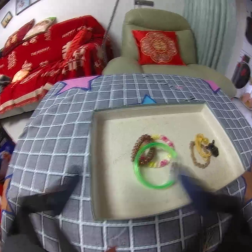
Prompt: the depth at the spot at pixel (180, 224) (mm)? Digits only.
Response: 130

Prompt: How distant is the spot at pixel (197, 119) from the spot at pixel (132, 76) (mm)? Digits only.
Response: 297

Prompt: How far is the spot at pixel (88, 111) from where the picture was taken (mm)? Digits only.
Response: 311

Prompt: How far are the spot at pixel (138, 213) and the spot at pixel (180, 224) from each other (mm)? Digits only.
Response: 75

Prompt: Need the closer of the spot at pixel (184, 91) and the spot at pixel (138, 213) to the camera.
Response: spot at pixel (138, 213)

